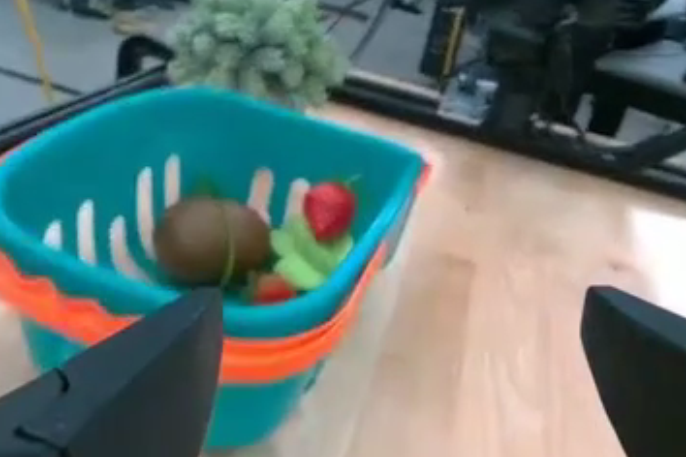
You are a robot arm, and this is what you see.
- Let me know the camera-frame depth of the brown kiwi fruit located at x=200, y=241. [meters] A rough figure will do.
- roughly 0.35 m
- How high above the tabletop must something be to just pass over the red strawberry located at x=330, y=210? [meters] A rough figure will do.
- roughly 0.07 m
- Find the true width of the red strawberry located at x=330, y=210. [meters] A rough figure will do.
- roughly 0.03 m
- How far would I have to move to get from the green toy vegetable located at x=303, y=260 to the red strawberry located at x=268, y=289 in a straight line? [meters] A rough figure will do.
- roughly 0.03 m
